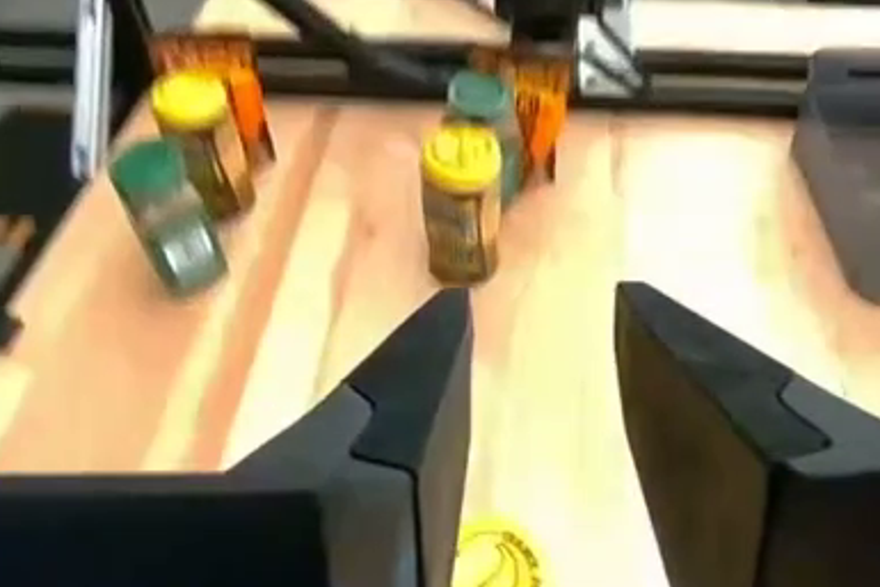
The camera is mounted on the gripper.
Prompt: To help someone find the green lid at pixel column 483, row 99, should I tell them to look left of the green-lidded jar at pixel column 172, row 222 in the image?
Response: no

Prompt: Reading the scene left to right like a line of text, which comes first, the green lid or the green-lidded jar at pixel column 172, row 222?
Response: the green-lidded jar

